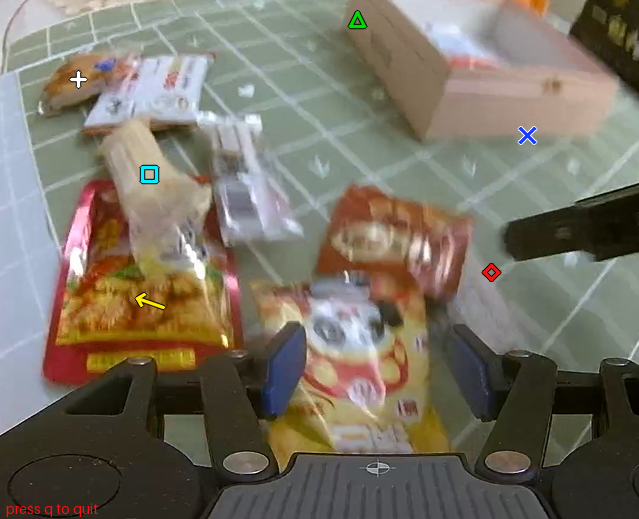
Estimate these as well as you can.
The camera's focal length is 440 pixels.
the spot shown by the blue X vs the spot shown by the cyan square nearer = spot shown by the cyan square
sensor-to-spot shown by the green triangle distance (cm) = 37.9
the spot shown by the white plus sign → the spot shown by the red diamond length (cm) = 31.5
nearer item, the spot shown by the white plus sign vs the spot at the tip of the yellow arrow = spot at the tip of the yellow arrow
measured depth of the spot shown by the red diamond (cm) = 24.8
